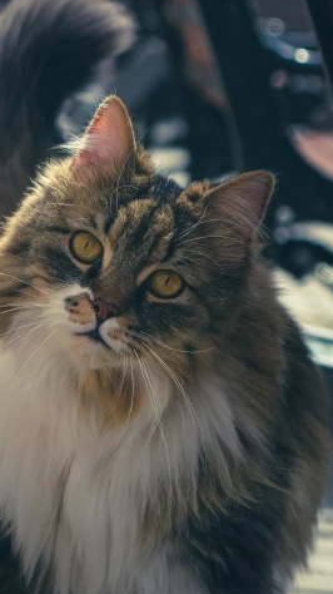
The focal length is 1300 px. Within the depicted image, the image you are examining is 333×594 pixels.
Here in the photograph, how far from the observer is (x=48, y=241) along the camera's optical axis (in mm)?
2271

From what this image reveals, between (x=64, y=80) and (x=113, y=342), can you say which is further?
(x=64, y=80)

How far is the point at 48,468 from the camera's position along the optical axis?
219 cm

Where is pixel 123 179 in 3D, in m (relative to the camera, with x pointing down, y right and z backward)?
(-0.21, -0.08, -2.35)

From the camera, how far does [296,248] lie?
14.6ft

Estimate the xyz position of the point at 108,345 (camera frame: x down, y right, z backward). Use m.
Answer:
(0.08, -0.10, -2.12)

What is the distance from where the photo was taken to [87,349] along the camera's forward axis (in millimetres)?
2128

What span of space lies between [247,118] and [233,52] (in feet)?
0.67

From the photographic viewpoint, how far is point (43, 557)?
2.21 meters

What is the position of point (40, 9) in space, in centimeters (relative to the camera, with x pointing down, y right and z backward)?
(-63, -28, -285)

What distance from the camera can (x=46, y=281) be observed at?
7.29 ft

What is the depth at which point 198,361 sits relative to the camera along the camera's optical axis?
2.18 meters

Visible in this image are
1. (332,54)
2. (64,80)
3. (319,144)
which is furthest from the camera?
(319,144)

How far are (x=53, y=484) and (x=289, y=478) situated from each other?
0.44m

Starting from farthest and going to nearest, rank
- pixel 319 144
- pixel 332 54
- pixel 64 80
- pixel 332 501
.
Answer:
1. pixel 319 144
2. pixel 332 501
3. pixel 64 80
4. pixel 332 54

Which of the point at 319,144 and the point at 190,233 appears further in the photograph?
the point at 319,144

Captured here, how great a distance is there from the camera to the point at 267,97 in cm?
401

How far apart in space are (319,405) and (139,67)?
12.7ft

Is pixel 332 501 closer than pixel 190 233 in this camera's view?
No

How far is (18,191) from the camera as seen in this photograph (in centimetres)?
290

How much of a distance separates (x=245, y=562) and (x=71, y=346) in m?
0.47

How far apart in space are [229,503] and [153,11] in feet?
12.7

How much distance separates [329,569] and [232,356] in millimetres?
1385
